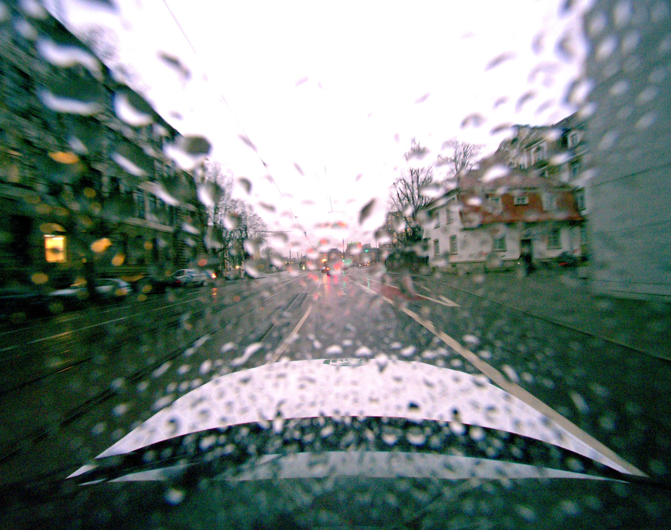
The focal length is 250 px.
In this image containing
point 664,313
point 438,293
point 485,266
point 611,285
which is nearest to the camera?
point 664,313

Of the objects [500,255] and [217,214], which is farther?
[217,214]

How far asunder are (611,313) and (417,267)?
2733cm

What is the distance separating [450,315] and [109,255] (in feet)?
88.9

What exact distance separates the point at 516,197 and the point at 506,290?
55.4 feet

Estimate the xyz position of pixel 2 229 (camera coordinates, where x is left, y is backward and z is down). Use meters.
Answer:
(19.50, -14.51, -1.97)

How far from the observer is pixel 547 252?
2391 centimetres

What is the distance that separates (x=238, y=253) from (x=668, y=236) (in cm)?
4307

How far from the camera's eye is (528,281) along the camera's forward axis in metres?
13.8

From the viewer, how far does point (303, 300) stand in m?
11.2

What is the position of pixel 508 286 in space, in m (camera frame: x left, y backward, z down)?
(-8.73, -13.00, 1.18)

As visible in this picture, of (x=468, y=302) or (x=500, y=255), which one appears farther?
(x=500, y=255)

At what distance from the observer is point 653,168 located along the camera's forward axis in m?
7.19

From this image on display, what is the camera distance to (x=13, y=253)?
603 inches

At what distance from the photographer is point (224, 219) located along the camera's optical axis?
27.8 meters

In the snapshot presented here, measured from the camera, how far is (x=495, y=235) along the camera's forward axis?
23.9 meters

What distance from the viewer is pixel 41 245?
1651cm

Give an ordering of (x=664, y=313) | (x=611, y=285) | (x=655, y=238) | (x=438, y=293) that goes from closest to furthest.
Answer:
(x=664, y=313)
(x=655, y=238)
(x=611, y=285)
(x=438, y=293)

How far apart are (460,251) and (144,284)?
2774cm

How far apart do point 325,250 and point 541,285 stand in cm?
4535

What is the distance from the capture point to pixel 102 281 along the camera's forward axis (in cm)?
1470

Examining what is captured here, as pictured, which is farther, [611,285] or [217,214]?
[217,214]

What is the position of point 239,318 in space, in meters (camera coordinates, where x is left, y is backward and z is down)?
(3.03, -7.57, 1.65)
